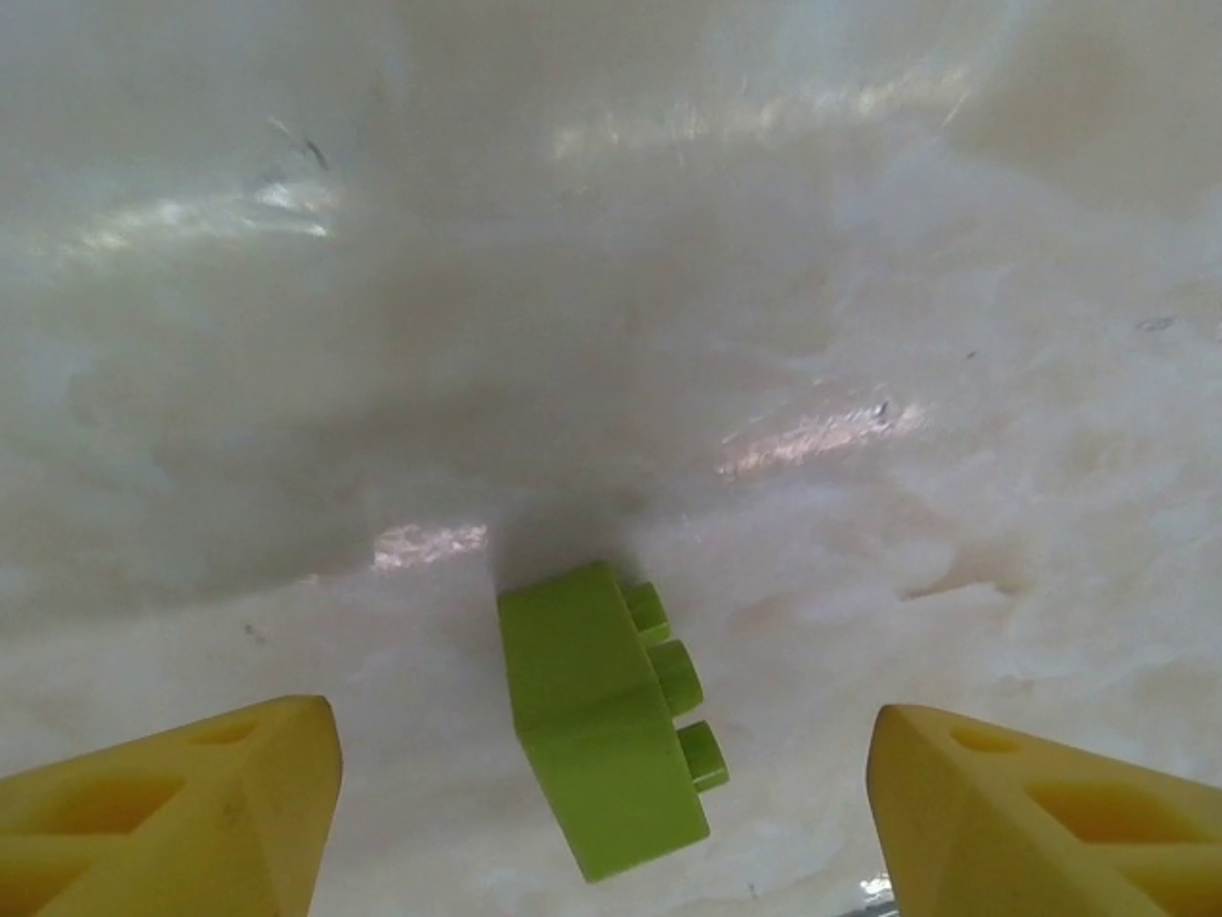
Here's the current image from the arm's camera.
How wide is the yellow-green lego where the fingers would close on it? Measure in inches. 1.0 inches
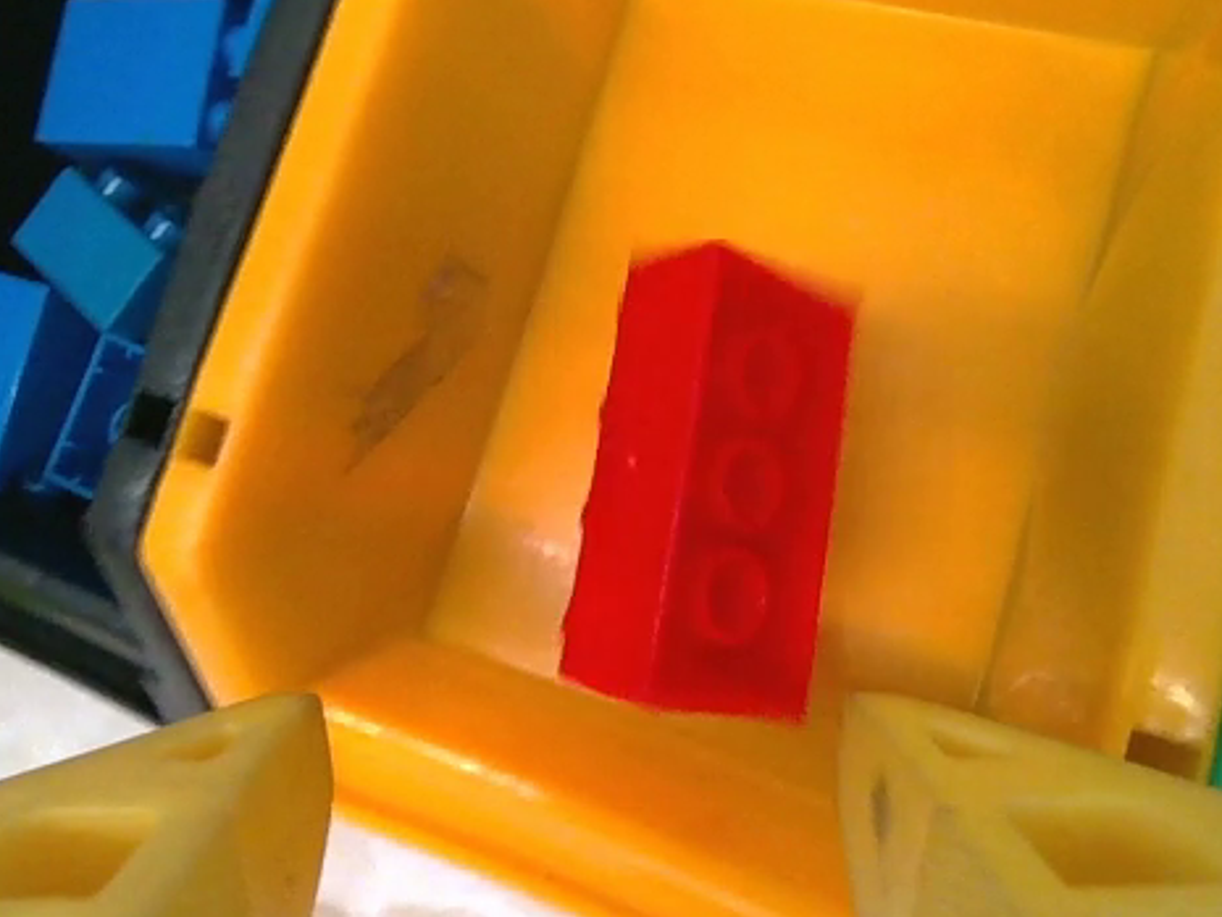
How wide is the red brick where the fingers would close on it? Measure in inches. 1.4 inches
